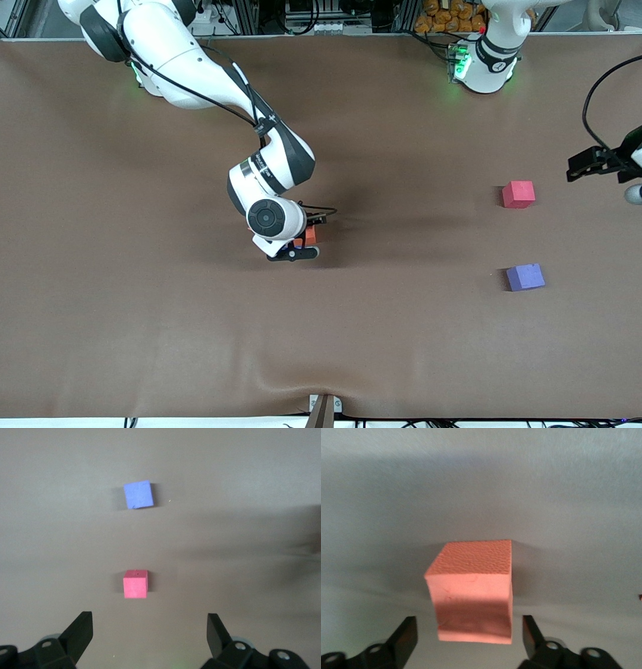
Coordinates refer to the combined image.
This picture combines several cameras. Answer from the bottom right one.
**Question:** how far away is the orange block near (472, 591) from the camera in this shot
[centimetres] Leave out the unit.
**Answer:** 14.4

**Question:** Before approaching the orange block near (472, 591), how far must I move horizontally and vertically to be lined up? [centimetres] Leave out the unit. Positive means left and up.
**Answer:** [-0.3, +3.1]

